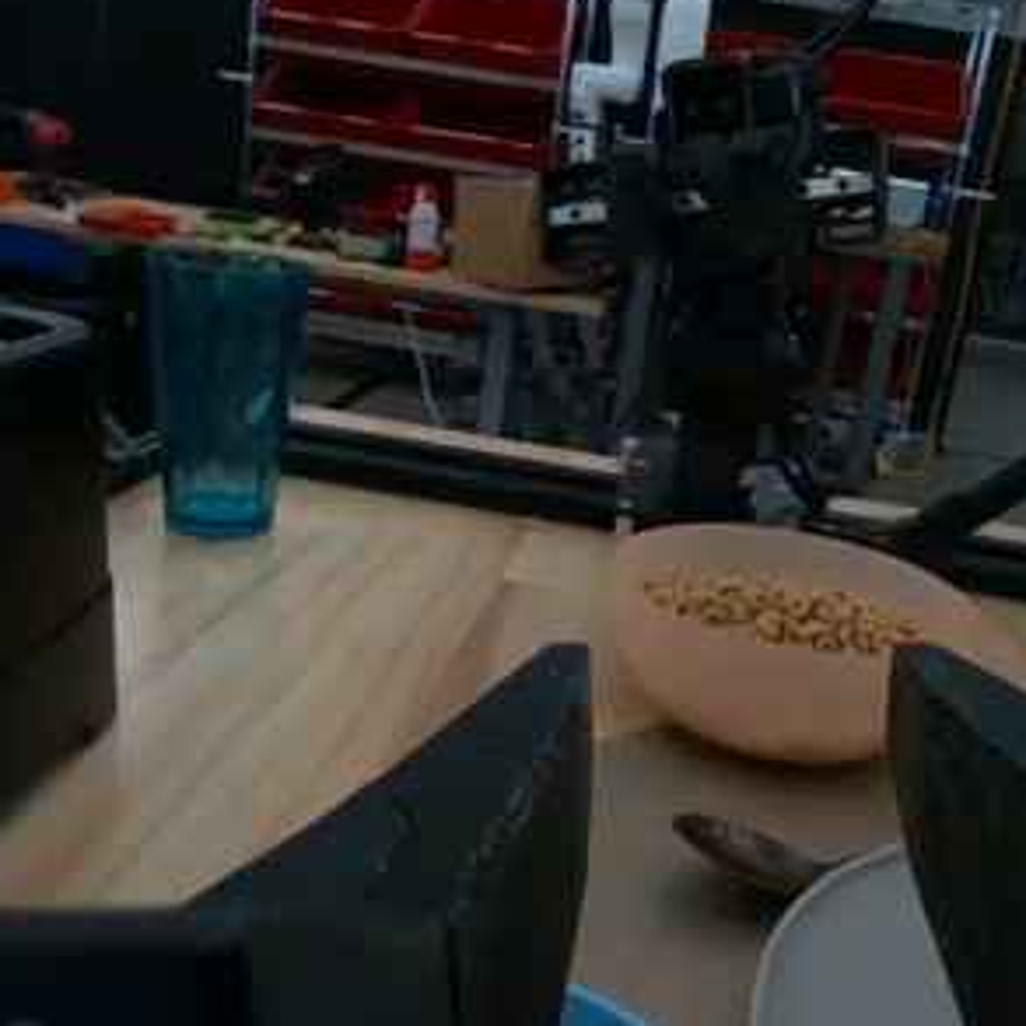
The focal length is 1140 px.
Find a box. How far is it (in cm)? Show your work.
Position in the image: (498, 201)
Opposite edges: (521, 180), (521, 288)
Span in the image = 288 - 180 = 108 px
Physical span ≈ 26.2 cm
Distance = focal length × physical span / span in the image = 1140 × 26.2 / 108 = 276.6 cm
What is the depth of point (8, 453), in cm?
36.2
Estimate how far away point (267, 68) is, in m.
3.849
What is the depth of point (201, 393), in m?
0.637
